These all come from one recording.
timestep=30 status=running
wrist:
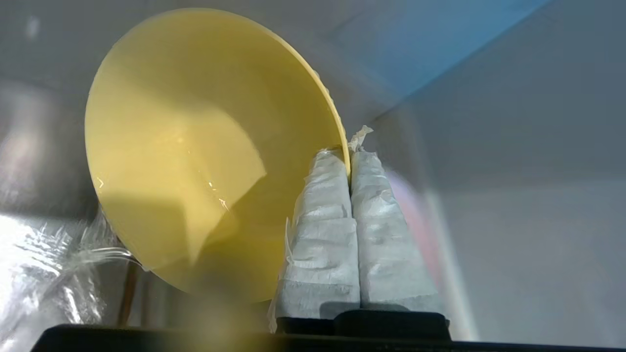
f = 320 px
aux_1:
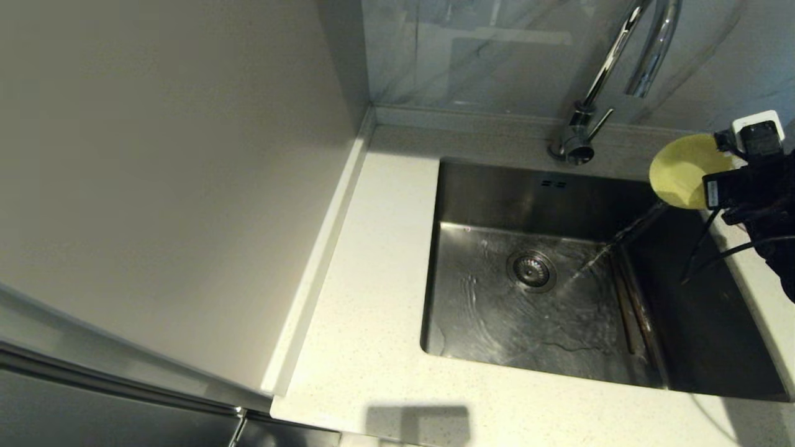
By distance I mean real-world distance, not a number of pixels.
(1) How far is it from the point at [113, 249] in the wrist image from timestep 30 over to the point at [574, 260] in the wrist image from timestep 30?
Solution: roughly 44.0 cm
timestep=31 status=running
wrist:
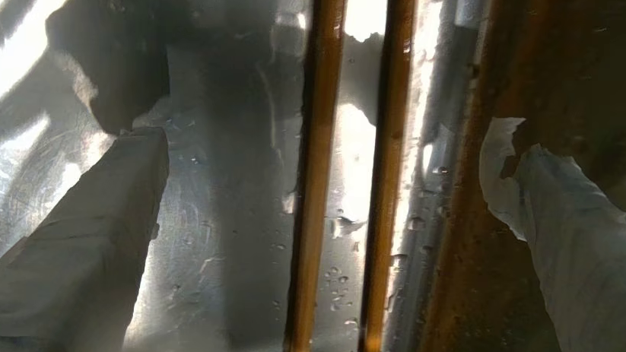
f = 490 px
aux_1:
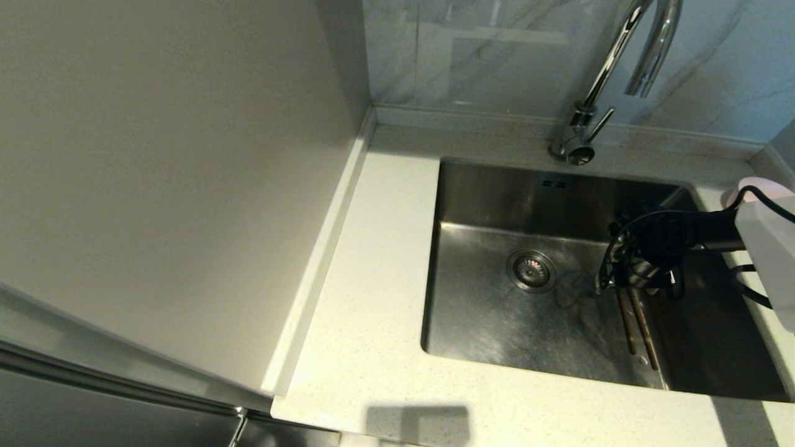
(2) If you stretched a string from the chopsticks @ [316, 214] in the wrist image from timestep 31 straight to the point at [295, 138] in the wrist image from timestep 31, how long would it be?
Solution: I get 2.9 cm.
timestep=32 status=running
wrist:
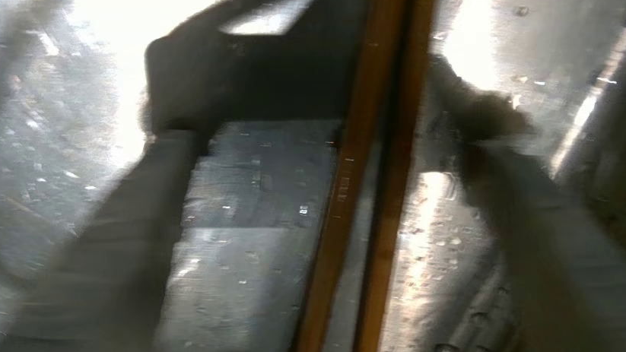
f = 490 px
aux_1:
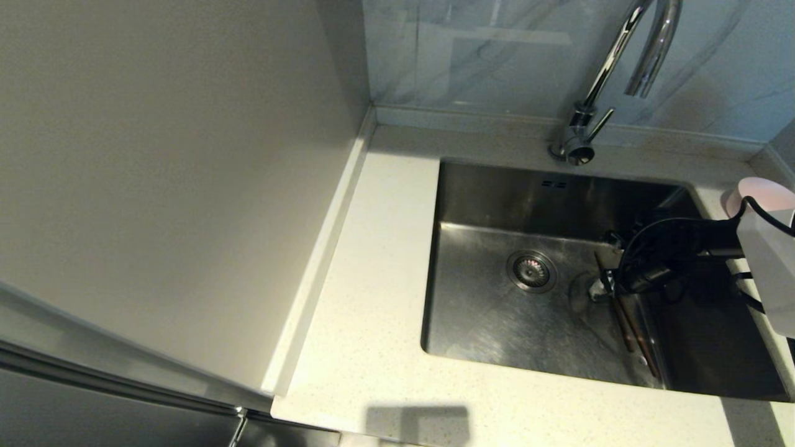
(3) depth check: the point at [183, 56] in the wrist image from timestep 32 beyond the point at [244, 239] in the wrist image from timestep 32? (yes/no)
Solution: No
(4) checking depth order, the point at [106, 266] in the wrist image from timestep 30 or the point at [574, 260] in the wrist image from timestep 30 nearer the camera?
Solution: The point at [574, 260] in the wrist image from timestep 30 is closest.
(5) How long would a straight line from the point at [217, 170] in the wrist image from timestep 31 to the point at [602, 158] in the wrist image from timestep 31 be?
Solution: It comes to 14.2 cm.
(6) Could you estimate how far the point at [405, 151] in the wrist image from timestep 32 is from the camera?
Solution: 12.6 cm or so.
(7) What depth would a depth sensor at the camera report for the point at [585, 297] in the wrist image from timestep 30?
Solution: It's roughly 23.8 cm from the lens.
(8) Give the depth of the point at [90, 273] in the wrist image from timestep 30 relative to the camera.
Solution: Roughly 32.4 cm from the viewpoint.
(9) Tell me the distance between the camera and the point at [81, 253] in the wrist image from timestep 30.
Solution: Approximately 32.5 cm.
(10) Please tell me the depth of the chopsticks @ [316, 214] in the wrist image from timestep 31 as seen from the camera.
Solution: It's 16.9 cm away.
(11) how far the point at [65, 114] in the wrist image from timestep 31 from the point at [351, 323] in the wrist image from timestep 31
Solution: Just about 13.0 cm.
